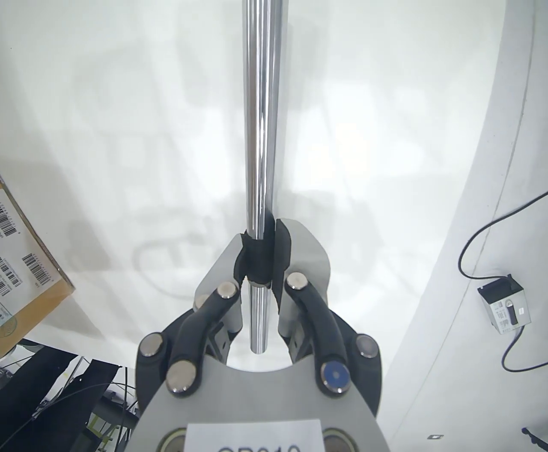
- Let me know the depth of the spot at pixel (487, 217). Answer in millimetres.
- About 625mm
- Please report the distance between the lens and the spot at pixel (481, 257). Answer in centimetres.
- About 67.2cm
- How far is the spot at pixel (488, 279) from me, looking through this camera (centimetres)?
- About 70.3cm
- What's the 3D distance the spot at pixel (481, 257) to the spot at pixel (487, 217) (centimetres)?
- About 15.1cm
